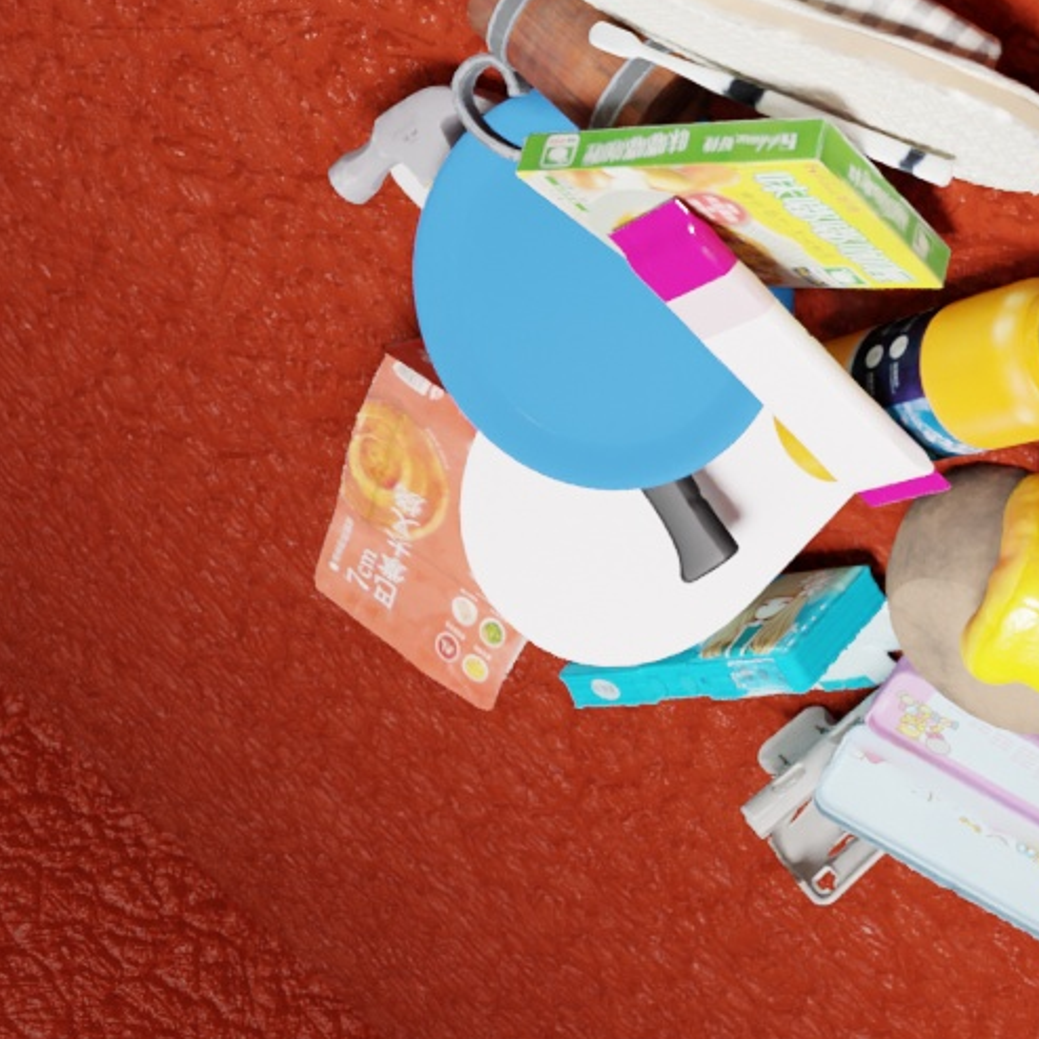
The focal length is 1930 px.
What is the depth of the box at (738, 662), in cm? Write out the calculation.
Endpoints: (559, 675), (897, 643)
True size ≈ 21.7 cm
Size in the image = √((897 − 559)² + (675 − 643)²) = 340 px
Depth = focal length × true size ÷ size in the image = 1930 × 21.7 ÷ 340 = 123.2 cm
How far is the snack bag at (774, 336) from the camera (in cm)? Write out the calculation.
Endpoints: (640, 214), (911, 500)
True size ≈ 19.2 cm
Size in the image = √((911 − 640)² + (500 − 214)²) = 394 px
Depth = focal length × true size ÷ size in the image = 1930 × 19.2 ÷ 394 = 94.1 cm
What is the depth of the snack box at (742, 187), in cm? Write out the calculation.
Endpoints: (524, 140), (943, 285)
True size ≈ 21.1 cm
Size in the image = √((943 − 524)² + (285 − 140)²) = 443 px
Depth = focal length × true size ÷ size in the image = 1930 × 21.1 ÷ 443 = 91.9 cm
